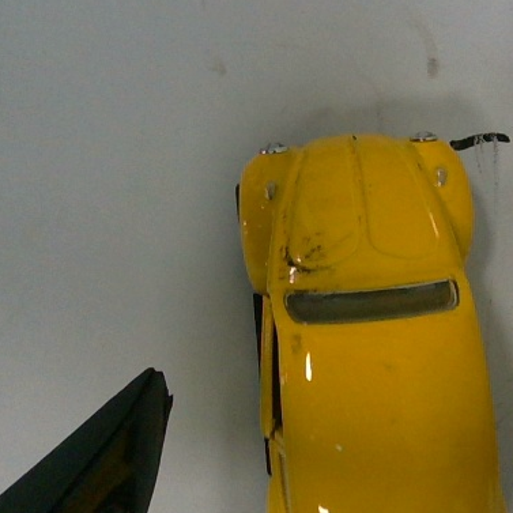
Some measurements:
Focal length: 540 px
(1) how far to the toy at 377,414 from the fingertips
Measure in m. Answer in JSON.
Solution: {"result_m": 0.012}
